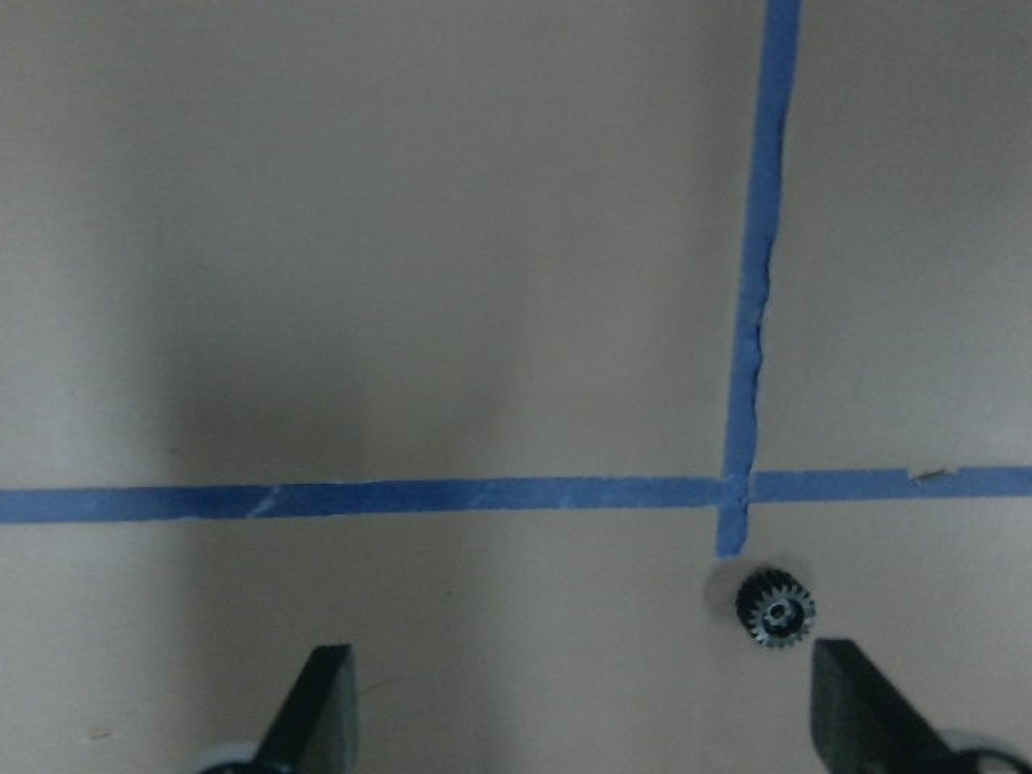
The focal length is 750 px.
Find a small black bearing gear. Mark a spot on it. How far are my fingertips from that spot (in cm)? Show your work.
Where the fingertips would meet: at (578, 658), depth: about 16.0 cm
Small black bearing gear: at (776, 605), depth: about 23.1 cm
Forward = object depth - fingertip depth = 23.1 - 16.0 = 7.1 cm
Right of the fingertips: about 6.7 cm
Down from the fingertips: about 0.9 cm
Straight-line distance = sqrt(forward^2 + right^2 + down^2) = sqrt(7.1^2 + 6.7^2 + 0.9^2) = 9.8 cm
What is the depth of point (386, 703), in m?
0.232
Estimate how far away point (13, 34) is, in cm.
18.6
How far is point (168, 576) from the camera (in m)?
0.218
